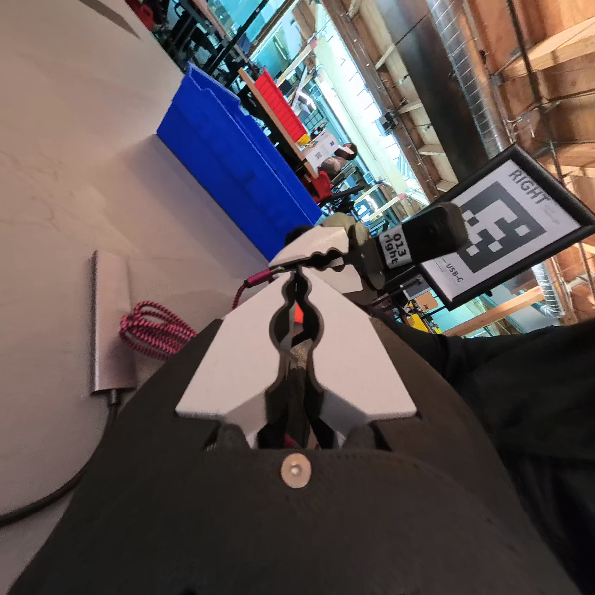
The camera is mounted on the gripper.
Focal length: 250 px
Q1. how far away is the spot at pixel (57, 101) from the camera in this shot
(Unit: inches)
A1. 9.5

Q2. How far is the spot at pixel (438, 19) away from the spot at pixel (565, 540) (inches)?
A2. 172.6

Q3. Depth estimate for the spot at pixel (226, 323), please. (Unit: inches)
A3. 3.6

